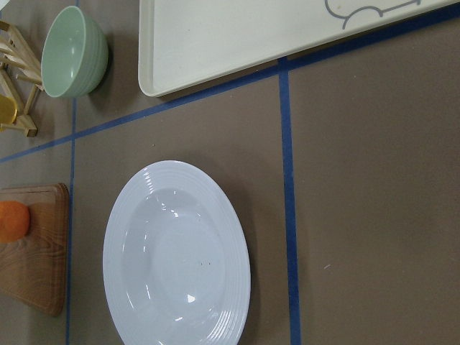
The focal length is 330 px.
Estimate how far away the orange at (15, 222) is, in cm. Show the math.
Physical span ≈ 6.9 cm
Endpoints: (15, 201), (15, 240)
Span in the image = 240 − 201 = 39 px
Distance = focal length × physical span / span in the image = 330 × 6.9 / 39 = 58.4 cm
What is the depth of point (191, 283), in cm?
35.9
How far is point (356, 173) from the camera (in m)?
0.268
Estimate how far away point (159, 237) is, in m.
0.391
